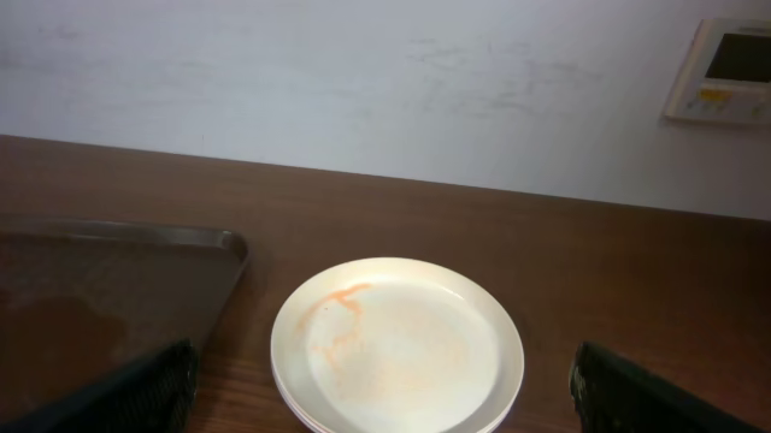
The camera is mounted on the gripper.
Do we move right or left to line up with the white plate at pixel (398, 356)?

right

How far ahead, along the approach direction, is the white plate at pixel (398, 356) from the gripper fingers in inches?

6

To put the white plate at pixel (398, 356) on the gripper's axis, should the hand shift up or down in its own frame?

down

